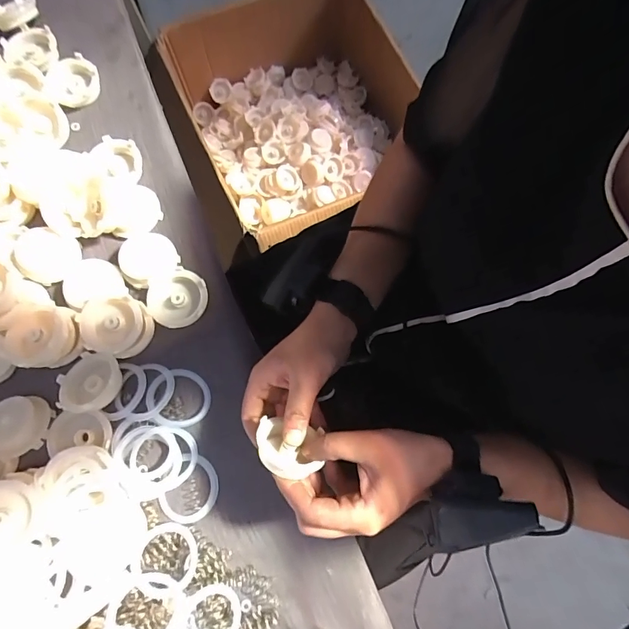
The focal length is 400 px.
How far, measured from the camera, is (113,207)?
0.386m

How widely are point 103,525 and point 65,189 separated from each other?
0.991ft

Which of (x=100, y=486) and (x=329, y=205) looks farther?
(x=329, y=205)

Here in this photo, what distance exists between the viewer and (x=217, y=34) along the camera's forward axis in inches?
33.99

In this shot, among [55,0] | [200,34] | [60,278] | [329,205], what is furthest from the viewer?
[200,34]

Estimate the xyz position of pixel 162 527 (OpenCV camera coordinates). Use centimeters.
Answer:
(-12.8, 17.9, 33.5)

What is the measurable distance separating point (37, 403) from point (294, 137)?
723 millimetres

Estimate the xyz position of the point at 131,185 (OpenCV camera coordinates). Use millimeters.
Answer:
(-183, -129, 398)

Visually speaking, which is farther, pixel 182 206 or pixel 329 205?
pixel 329 205

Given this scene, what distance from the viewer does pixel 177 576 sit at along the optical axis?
327 millimetres

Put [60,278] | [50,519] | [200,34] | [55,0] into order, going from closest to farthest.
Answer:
[50,519], [60,278], [55,0], [200,34]

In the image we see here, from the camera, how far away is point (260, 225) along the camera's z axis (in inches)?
34.02

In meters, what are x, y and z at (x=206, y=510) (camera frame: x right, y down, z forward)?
(-0.093, 0.168, 0.344)

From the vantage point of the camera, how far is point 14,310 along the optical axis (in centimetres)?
33.0

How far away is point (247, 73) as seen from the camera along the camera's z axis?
101.3 centimetres

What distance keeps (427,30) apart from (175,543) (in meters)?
1.620

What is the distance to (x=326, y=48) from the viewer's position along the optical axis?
1.059 metres

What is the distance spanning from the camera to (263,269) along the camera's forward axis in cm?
58.6

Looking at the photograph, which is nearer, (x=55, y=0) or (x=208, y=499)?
(x=208, y=499)

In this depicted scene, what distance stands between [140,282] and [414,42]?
1.410m

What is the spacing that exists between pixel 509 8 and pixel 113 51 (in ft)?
1.337

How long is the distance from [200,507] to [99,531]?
0.261 ft

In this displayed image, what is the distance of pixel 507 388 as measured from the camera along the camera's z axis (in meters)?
0.320
